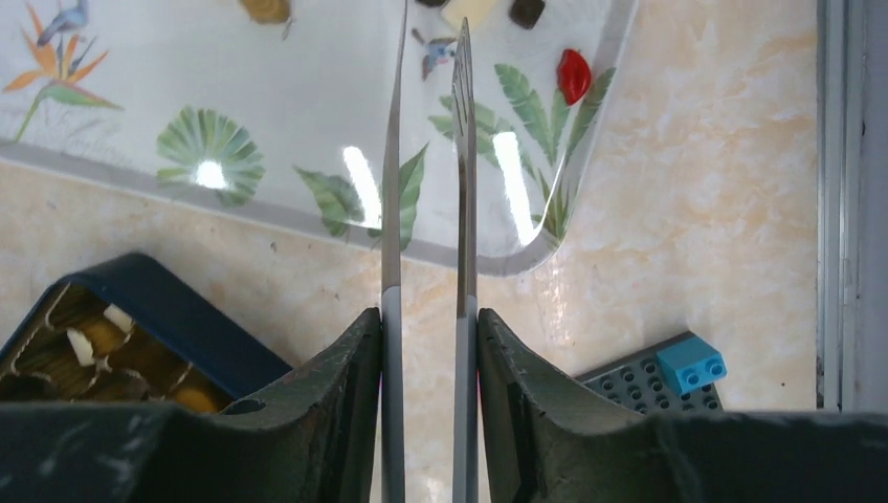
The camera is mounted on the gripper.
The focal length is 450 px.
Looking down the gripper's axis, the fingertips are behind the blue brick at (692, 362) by 5.8 cm.
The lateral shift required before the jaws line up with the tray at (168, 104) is 17.5 cm to the left.
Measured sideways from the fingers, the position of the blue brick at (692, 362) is 16.9 cm to the right.
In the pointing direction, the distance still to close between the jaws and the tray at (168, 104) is 18.2 cm.
